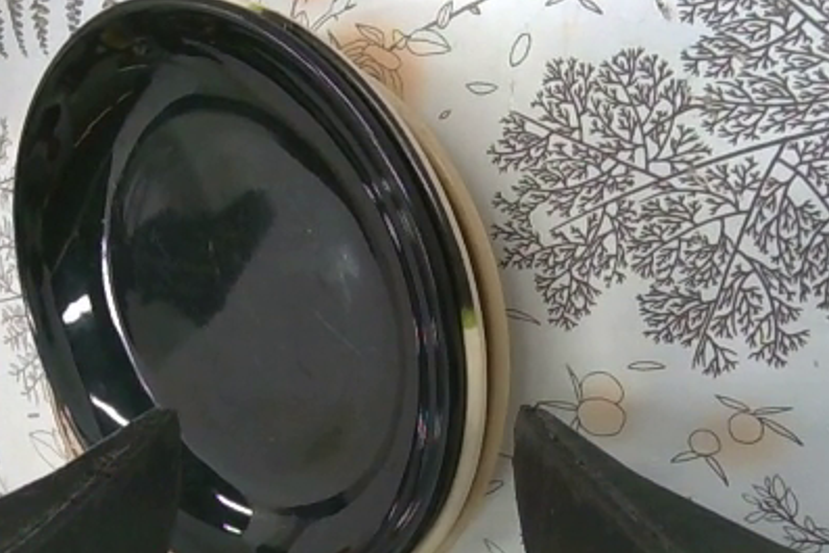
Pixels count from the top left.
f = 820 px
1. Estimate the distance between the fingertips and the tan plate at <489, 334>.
roughly 3.7 cm
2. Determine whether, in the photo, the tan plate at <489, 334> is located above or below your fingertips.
above
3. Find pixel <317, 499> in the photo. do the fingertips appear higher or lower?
higher
